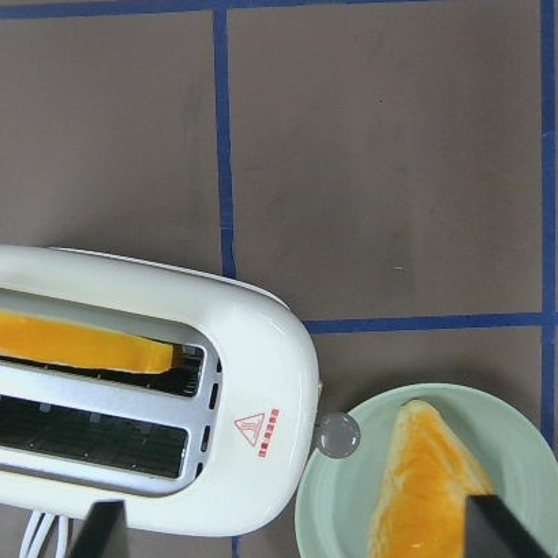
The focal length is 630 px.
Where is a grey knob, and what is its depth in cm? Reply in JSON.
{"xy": [336, 433], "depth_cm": 33.6}
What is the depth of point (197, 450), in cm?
31.9
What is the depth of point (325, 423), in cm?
33.5
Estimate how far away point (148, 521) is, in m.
0.316
